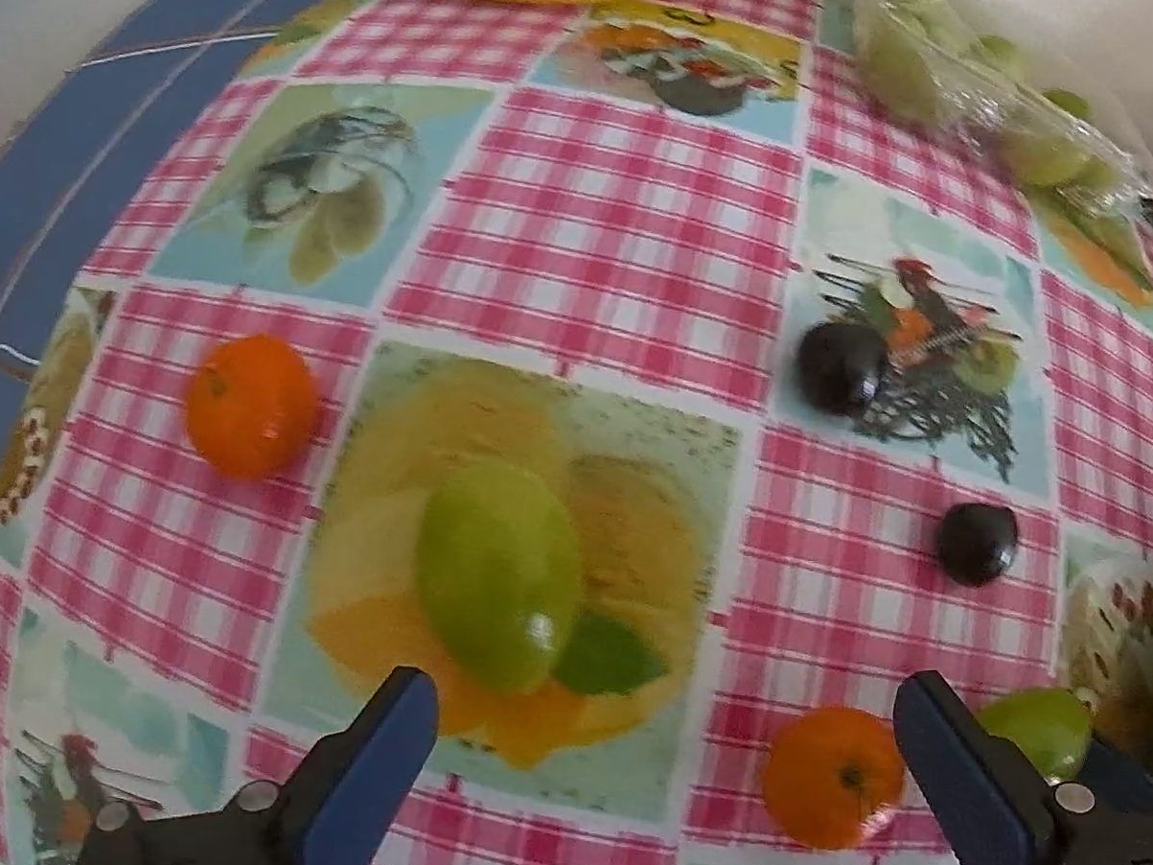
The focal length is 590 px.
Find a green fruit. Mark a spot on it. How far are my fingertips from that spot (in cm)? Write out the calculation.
Where the fingertips would meet: at (661, 656), depth: about 13.1 cm
Green fruit: at (500, 571), depth: about 12.1 cm
Forward = object depth - fingertip depth = 12.1 - 13.1 = -1.0 cm
Right of the fingertips: about -3.4 cm
Down from the fingertips: about -2.0 cm
Total distance = sqrt(forward^2 + right^2 + down^2) = sqrt((-1.0)^2 + (-3.4)^2 + (-2.0)^2) = 4.1 cm
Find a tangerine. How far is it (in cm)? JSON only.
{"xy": [250, 402], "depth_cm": 12.2}
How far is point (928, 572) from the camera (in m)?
0.173
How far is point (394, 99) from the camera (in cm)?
18.9
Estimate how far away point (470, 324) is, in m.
0.168
